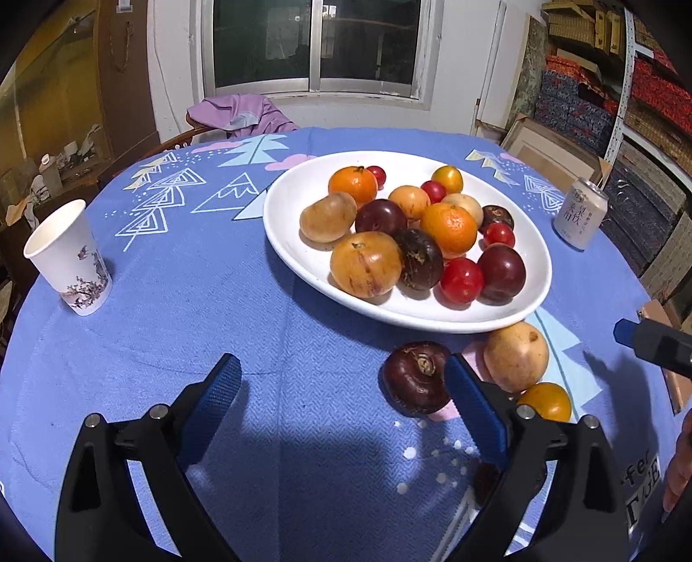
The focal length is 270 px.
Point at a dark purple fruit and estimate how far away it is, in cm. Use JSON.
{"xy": [424, 264], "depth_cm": 15.5}
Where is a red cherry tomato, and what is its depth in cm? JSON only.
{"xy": [462, 282], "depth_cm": 15.7}
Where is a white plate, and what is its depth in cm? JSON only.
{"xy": [301, 186], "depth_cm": 24.5}
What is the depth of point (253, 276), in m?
0.20
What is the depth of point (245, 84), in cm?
100.0
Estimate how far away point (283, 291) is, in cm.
18.6
